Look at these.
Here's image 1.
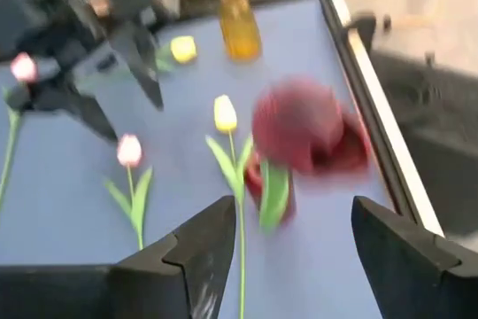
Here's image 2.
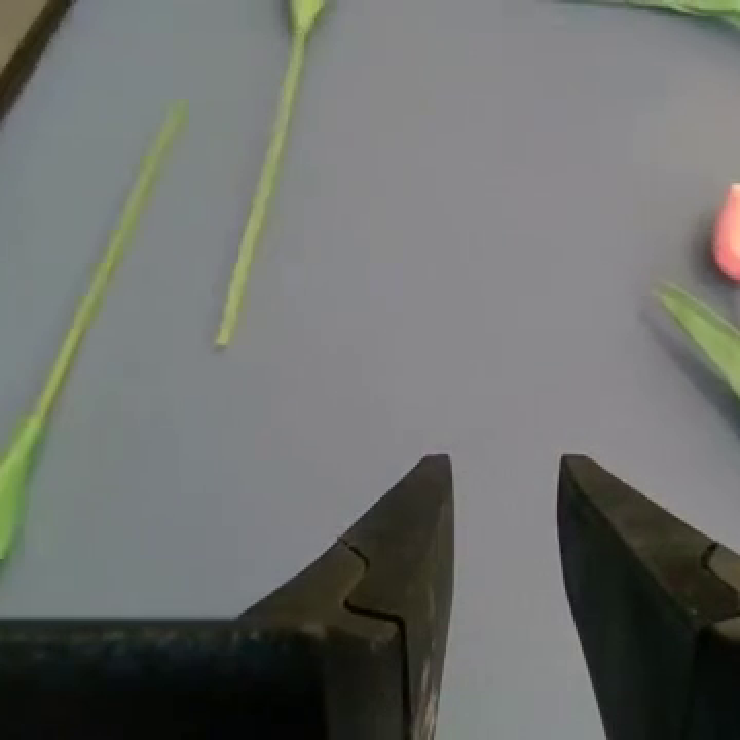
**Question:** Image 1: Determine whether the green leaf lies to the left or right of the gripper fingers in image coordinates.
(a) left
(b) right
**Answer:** (a)

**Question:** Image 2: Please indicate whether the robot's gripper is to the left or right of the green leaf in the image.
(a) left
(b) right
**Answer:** (a)

